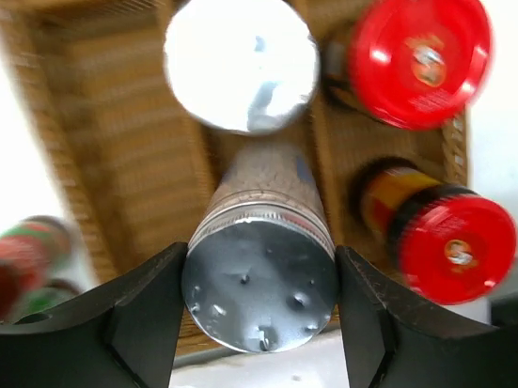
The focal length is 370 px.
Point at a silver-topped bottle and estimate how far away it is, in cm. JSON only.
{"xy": [260, 294], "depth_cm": 13.0}
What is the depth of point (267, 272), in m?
0.13
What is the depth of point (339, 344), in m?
0.39
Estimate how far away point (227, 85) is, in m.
0.15
